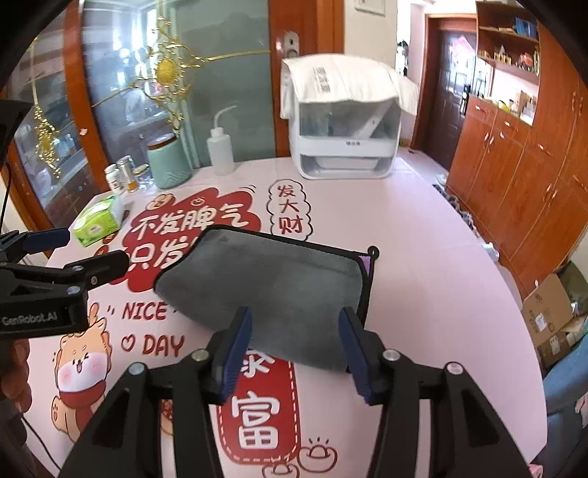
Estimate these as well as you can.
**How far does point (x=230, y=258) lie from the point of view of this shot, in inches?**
~13.7 in.

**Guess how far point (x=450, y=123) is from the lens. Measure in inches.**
~76.6 in.

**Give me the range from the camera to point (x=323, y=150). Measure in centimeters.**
~44.9 cm.

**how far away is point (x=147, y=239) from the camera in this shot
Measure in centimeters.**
~40.2 cm.

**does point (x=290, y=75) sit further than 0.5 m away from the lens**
No.

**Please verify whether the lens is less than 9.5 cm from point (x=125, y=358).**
No.

